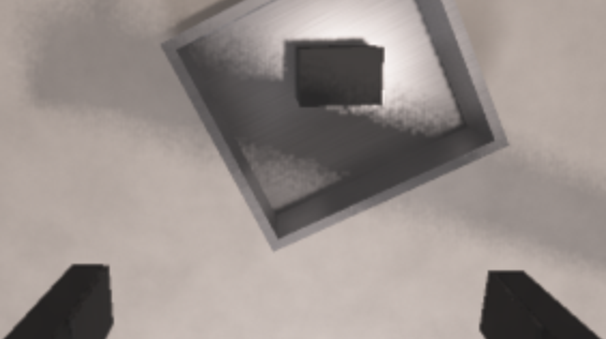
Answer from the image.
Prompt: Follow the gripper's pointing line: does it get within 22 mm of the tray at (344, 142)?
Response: no

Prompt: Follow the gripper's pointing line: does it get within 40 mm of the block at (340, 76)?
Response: no

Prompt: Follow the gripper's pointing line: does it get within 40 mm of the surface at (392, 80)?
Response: no

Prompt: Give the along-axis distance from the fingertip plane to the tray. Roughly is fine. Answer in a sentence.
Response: The tray lies ahead of the gripper tips, along the gripper axis, by 226 mm.

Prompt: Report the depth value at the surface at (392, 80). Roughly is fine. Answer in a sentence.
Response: The surface at (392, 80) appears at a camera distance of 342 mm.

